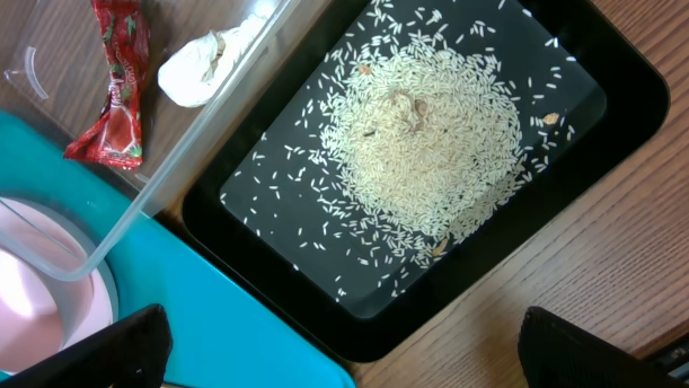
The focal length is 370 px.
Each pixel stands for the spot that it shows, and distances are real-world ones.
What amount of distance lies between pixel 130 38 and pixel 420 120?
19.5 cm

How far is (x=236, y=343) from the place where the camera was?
335 mm

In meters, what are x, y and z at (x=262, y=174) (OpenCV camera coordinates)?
(-0.064, -0.015, 0.284)

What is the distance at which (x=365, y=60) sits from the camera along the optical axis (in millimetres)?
250

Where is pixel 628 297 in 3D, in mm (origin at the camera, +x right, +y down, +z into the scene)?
(220, 80, 282)

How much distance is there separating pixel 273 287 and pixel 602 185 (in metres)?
0.250

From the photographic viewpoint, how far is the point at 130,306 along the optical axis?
337mm

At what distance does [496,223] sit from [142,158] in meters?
0.281

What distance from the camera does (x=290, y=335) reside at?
325 millimetres

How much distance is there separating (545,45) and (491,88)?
4.1 cm

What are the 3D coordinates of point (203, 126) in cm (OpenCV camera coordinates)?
(-6.9, -3.3, 17.9)

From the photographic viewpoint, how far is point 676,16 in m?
0.220

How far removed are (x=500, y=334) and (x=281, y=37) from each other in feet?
0.940

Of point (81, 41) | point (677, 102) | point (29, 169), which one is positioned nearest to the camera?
point (677, 102)

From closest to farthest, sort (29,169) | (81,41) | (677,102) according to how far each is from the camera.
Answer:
(677,102) → (81,41) → (29,169)

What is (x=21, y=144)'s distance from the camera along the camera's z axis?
29.9 centimetres

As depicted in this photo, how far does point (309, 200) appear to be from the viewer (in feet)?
0.935

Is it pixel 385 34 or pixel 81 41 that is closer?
pixel 385 34

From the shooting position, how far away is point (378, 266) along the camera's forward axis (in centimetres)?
29.6

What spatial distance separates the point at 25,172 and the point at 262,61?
235 mm

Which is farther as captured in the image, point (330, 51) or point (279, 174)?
point (279, 174)

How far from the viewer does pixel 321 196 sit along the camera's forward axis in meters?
0.283

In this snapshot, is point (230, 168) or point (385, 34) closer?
point (385, 34)
